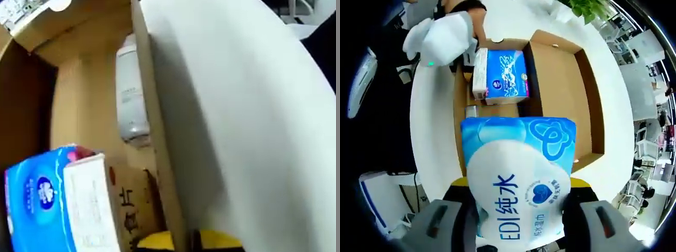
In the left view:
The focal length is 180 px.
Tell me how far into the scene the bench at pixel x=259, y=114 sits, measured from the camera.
About 15.1cm.

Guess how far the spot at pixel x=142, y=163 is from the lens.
About 14.9cm.

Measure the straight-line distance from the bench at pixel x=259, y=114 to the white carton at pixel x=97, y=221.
About 15.3cm.

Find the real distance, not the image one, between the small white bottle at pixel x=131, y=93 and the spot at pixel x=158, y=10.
About 17.2cm.

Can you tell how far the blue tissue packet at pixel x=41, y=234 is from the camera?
About 8.0cm.

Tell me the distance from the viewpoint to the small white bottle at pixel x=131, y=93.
About 13.7cm.

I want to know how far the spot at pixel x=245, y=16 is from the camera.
About 20.5cm.

